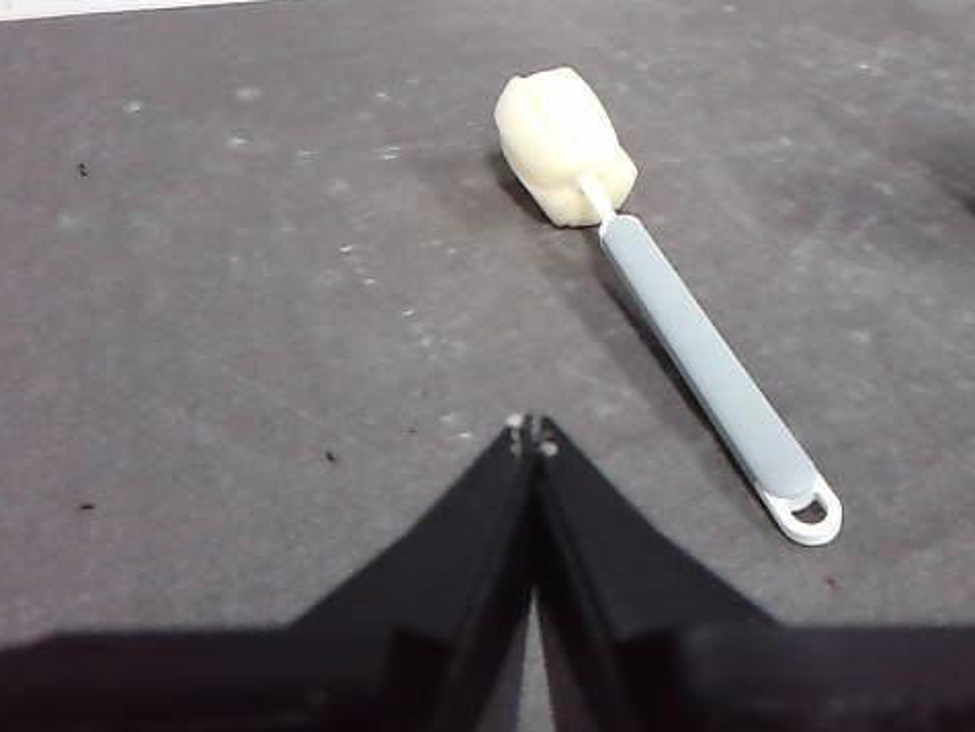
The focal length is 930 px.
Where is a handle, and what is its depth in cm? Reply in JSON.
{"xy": [769, 454], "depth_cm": 29.3}
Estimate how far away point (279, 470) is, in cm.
29.9
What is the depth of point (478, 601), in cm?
8.5
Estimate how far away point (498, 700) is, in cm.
10.2
